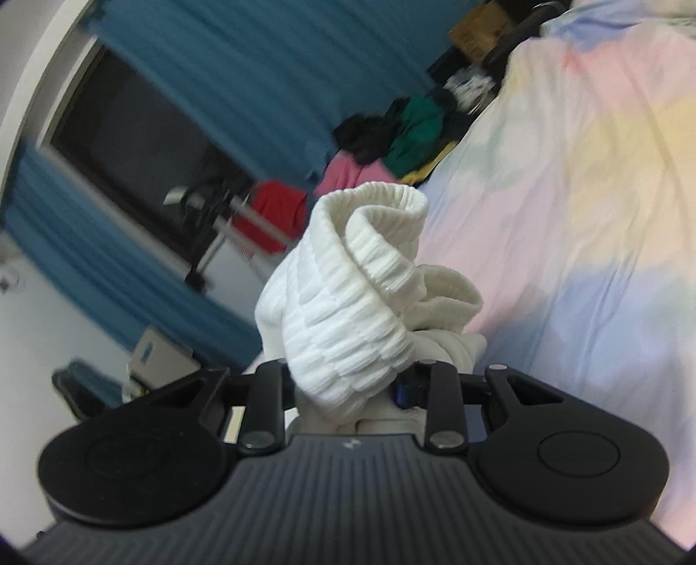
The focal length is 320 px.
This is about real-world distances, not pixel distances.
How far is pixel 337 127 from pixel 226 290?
1265mm

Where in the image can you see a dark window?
(143, 165)

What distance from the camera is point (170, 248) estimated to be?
6.564 ft

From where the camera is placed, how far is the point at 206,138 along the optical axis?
169.4 centimetres

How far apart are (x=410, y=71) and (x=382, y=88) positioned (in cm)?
19.6

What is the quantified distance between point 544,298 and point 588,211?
0.126 metres

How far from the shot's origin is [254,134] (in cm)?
157.7

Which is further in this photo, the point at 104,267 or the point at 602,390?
the point at 104,267

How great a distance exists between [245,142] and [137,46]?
97.8 cm

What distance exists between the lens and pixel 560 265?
29.9cm

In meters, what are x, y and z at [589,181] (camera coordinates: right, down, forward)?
(0.299, -0.122, 0.322)

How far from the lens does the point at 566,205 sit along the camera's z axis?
0.336m

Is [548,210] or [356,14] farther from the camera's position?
[356,14]

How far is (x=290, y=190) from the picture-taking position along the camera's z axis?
1.416 metres

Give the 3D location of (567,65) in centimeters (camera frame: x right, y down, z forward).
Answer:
(41.5, -41.4, 42.9)

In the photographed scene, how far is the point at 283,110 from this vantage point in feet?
5.111

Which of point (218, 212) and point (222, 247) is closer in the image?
point (218, 212)

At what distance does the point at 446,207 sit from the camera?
543 mm
